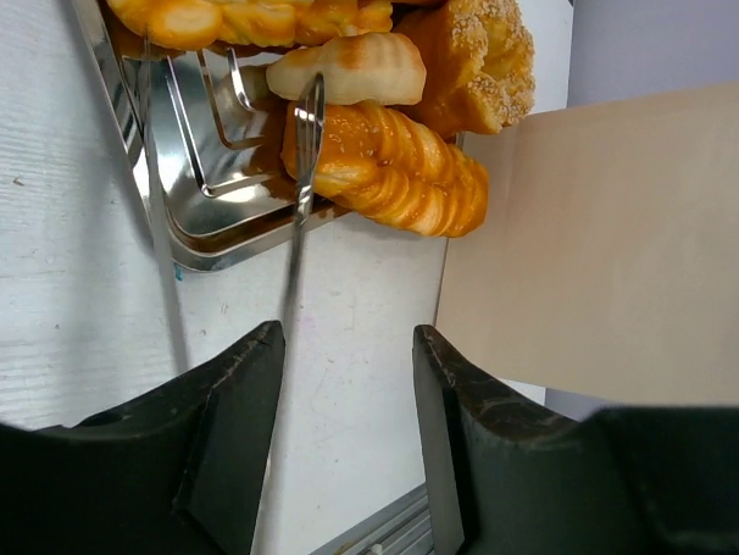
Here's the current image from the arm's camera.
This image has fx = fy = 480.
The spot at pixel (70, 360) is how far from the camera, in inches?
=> The spot at pixel (70, 360) sits about 9.1 inches away.
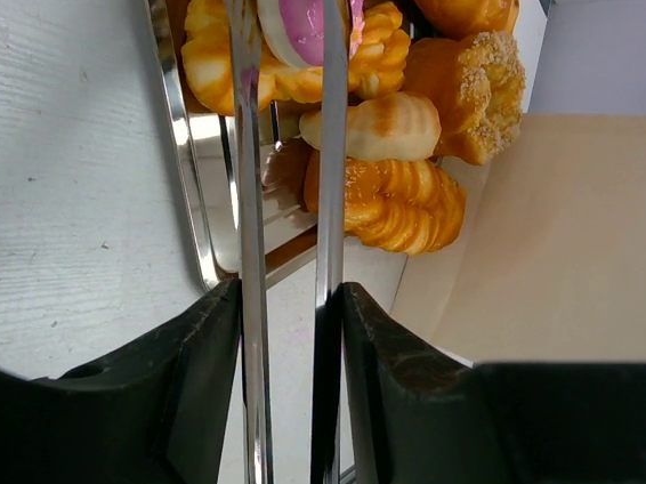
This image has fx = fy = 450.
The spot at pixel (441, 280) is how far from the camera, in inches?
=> The spot at pixel (441, 280) sits about 20.0 inches away.
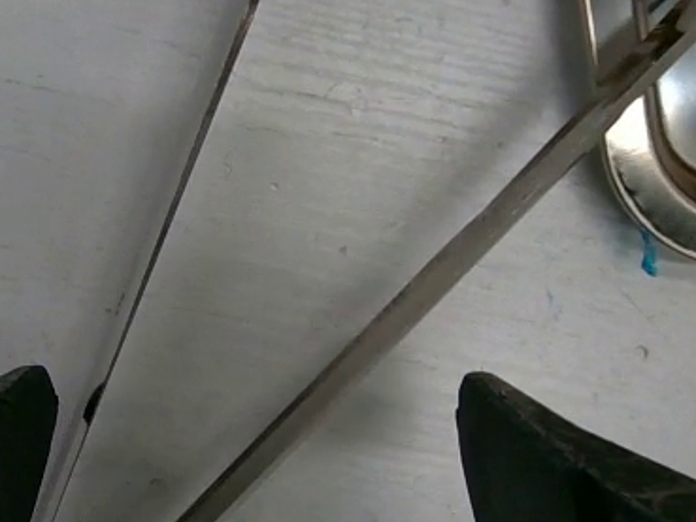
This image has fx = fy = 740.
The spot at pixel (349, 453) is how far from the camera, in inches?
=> The spot at pixel (349, 453) sits about 7.2 inches away.
